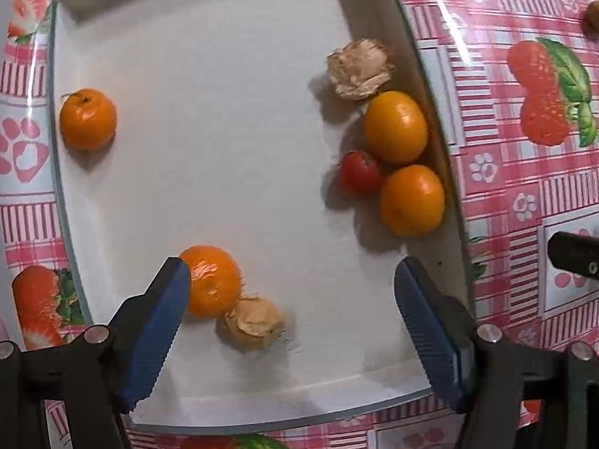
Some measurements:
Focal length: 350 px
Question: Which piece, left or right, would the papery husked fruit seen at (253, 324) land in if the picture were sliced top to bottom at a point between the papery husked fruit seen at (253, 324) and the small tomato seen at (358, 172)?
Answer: left

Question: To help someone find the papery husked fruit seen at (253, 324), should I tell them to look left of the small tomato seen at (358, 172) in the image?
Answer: yes

